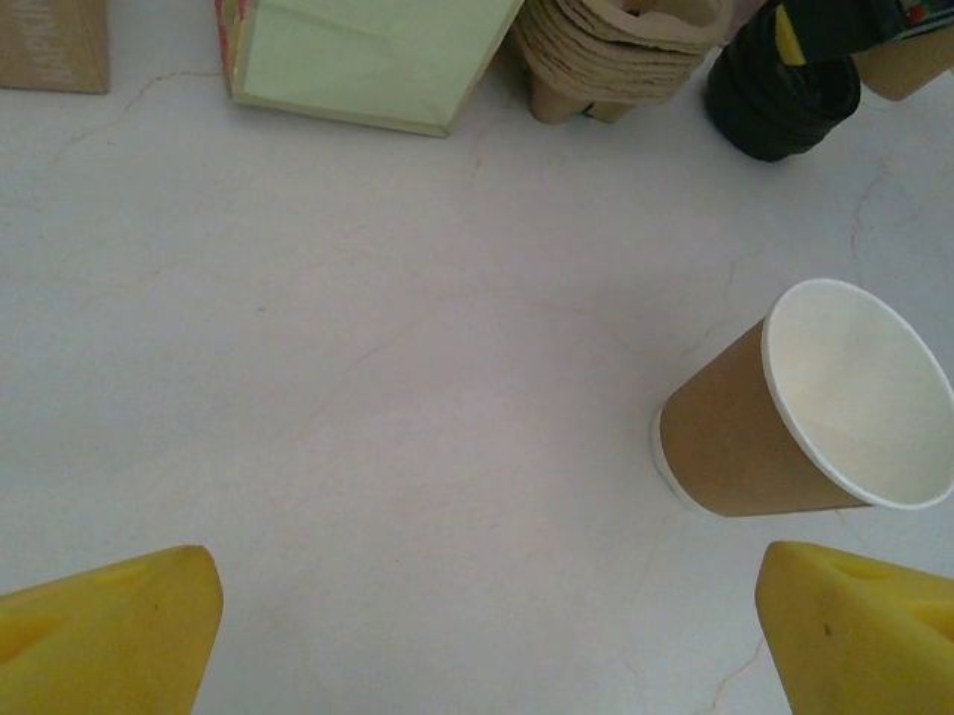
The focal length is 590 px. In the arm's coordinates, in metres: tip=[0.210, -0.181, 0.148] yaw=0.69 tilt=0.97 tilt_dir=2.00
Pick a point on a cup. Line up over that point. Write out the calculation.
Cup: at (823, 410)
Spot straight below the gripper: (356, 618)
Error right in the image ≈ 0.189 m
Error up in the image ≈ 0.081 m
Image right, in the arm's axes = (cos(yaw), sin(yaw)) = (cos(0.69), sin(0.69)) = (0.771, 0.637)
Image up, in the arm's axes = (-sin(yaw), cos(yaw)) = (-0.637, 0.771)
Move = error right · image right + error up · image up = 0.189 · (0.771, 0.637) + 0.081 · (-0.637, 0.771) = (0.094, 0.183) m
New position = tip + move = (0.210, -0.181) + (0.094, 0.183) = (0.304, 0.002) m
Length of the move = √(0.094² + 0.183²) = 0.206 m
Lined up already (within 0.02 m)? 0.206 ≥ 0.02, so no
